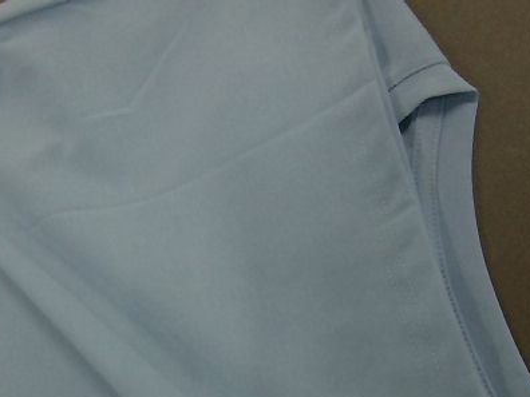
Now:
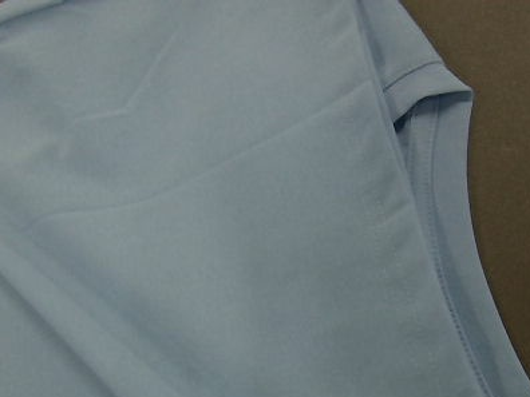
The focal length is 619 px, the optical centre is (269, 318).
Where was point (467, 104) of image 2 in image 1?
[473, 105]
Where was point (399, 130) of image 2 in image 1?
[404, 130]
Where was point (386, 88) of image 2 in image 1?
[391, 89]
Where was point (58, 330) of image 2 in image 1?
[61, 329]
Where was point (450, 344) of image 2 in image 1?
[454, 345]
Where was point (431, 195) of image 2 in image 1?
[436, 196]
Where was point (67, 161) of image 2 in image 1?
[71, 159]
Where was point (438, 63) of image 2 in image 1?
[443, 64]
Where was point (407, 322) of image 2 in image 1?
[411, 323]
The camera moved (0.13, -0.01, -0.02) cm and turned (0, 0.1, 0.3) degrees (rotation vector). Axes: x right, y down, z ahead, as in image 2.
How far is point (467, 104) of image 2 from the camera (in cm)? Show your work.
Same point in image 1: (473, 105)
Lens distortion: small
With the camera's turn undone = (473, 105) rotated by (0, -0.1, -0.3) degrees = (471, 104)
Parallax in x = 471 - 467 = 4 px, too small to triangulate
Estimated depth: about 26.6 cm
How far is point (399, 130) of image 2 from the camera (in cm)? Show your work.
Same point in image 1: (404, 130)
Lens distortion: small
With the camera's turn undone = (404, 130) rotated by (0, -0.1, -0.3) degrees = (402, 129)
Parallax in x = 402 - 399 = 3 px, too small to triangulate
Estimated depth: about 27.5 cm
